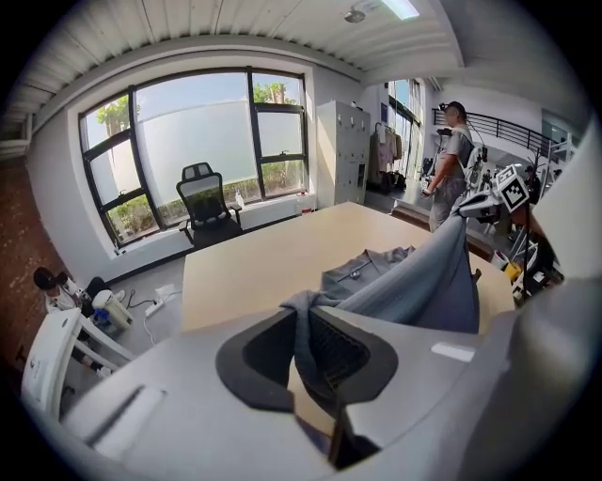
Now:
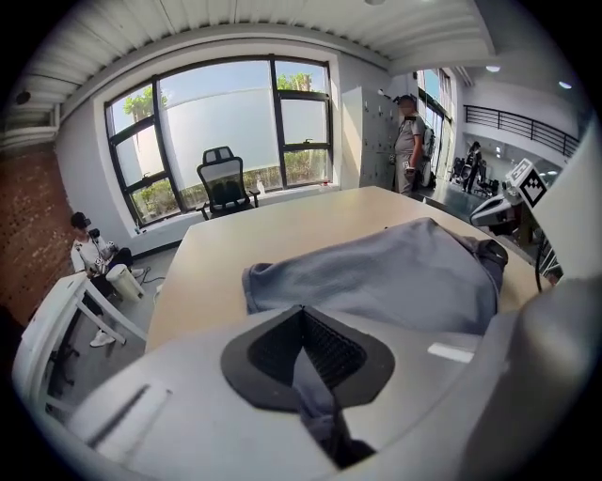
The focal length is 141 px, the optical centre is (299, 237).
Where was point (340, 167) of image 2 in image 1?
[315, 176]
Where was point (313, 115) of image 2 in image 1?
[289, 127]
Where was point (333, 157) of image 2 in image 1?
[308, 167]
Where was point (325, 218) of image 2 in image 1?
[312, 242]
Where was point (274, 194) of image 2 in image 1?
[253, 207]
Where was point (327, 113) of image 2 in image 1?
[302, 125]
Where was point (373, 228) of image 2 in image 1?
[352, 250]
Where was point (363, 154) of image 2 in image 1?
[337, 164]
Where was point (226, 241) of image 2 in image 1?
[229, 272]
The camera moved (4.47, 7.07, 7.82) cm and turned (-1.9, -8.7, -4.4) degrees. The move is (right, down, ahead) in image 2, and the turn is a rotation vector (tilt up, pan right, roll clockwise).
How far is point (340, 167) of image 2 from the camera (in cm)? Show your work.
Same point in image 1: (315, 176)
Lens distortion: small
Corrected for the turn = (315, 176) rotated by (1.9, 8.7, 4.4) degrees = (343, 171)
Shift in y = 171 - 167 = 4 px, too small to triangulate
Estimated depth ≈ 219.8 cm
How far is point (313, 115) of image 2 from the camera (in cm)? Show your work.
Same point in image 1: (289, 127)
Lens distortion: too large to triangulate
Estimated depth ≈ 187.1 cm
